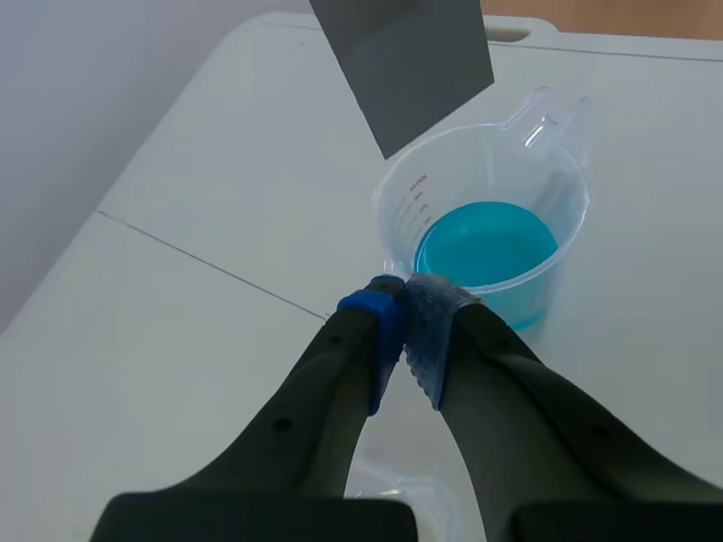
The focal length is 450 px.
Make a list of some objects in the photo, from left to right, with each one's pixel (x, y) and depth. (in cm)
clear plastic cup: [433, 501]; 23.0 cm
clear plastic measuring cup: [536, 160]; 22.6 cm

